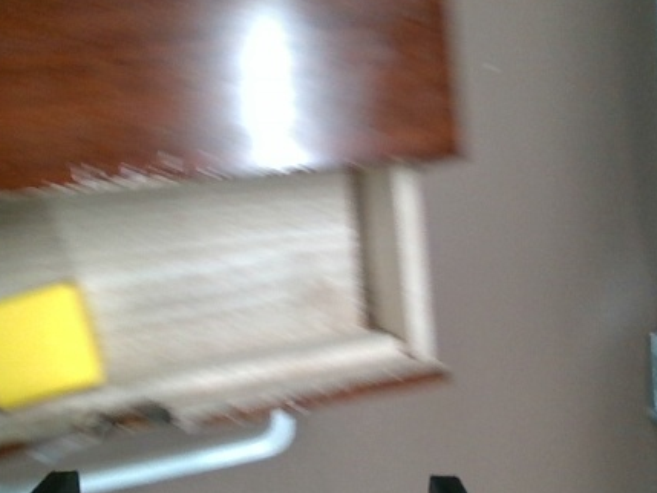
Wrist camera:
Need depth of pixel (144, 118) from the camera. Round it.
Roughly 0.25 m.

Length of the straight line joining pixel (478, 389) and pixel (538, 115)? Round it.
It comes to 0.26 m.

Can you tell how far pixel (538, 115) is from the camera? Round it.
Pixel (538, 115) sits about 0.56 m away.

